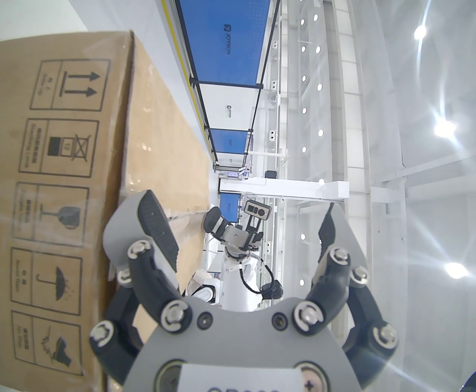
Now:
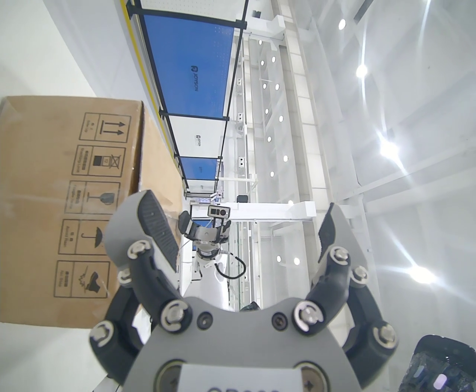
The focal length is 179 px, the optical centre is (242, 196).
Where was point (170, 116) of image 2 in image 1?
[200, 84]
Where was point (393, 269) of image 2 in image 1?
[425, 262]
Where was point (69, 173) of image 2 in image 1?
[15, 170]
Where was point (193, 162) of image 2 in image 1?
[222, 134]
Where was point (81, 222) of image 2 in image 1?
[34, 256]
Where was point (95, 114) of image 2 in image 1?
[55, 61]
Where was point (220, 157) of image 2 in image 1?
[250, 130]
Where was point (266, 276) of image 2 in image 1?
[288, 253]
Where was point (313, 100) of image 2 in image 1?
[359, 65]
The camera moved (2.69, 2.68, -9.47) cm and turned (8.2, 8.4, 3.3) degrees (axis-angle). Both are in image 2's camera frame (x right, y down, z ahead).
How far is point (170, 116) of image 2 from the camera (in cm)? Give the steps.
Same point in image 1: (200, 84)
Lens distortion: small
Without the rotation = (200, 84) rotated by (-8.2, -8.4, -3.3) degrees = (170, 116)
Disparity in x = 170 − 170 = 0 px, too small to triangulate
Depth by eye ≈ 318.0 cm
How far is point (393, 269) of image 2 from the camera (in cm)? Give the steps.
Same point in image 1: (425, 262)
Lens distortion: too large to triangulate
Depth by eye ≈ 338.2 cm
